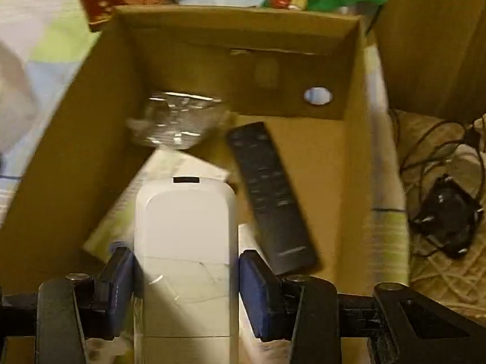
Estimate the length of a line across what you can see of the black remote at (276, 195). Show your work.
Physical size ≈ 3.7 cm
Opposite edges: (251, 204), (292, 190)
Apparent size = sqrt((292 - 251)^2 + (204 - 190)^2) = 43 px
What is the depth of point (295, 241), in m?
0.323
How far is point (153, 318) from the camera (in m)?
0.132
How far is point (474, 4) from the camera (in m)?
0.614
